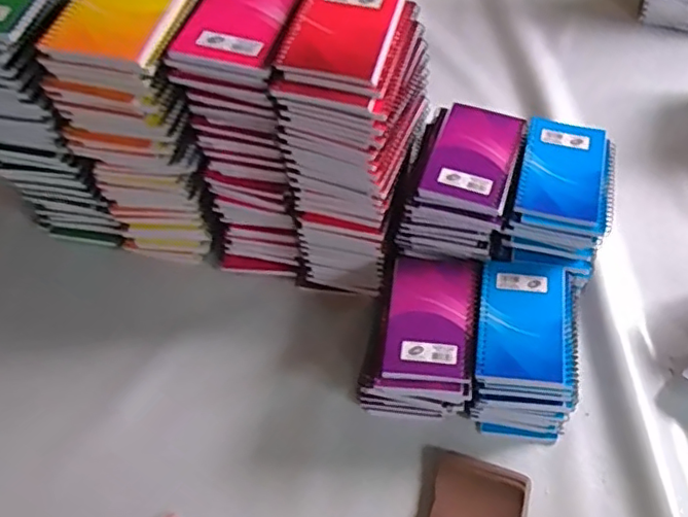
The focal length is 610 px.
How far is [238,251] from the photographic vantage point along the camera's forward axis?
74.5 centimetres

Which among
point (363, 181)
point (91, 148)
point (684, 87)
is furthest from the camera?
point (684, 87)

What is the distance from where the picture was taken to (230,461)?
62.7 centimetres

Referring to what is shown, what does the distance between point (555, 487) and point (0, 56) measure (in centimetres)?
63.1

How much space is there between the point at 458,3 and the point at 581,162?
581 millimetres

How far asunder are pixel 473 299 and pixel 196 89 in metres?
0.311

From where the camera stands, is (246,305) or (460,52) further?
(460,52)

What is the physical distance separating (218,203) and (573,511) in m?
0.485

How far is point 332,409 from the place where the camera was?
2.108 feet

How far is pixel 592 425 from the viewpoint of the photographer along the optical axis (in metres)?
0.600

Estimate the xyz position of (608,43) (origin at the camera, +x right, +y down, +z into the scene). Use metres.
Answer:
(0.449, -0.365, 1.001)

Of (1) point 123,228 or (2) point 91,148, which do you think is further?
(1) point 123,228

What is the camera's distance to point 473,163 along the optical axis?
1.975ft

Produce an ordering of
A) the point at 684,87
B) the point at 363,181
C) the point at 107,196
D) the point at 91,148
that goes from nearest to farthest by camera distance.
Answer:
the point at 363,181 < the point at 91,148 < the point at 107,196 < the point at 684,87

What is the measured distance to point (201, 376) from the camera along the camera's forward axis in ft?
2.263

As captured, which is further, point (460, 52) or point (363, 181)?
point (460, 52)

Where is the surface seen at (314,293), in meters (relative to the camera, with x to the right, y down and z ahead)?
(-0.030, 0.041, 0.725)

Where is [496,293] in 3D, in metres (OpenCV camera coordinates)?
(0.150, 0.034, 0.582)

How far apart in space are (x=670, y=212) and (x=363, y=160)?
490 millimetres

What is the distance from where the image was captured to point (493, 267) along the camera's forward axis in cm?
60.0

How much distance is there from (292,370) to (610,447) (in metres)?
0.349

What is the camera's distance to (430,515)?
1.811 ft

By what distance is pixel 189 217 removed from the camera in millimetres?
722
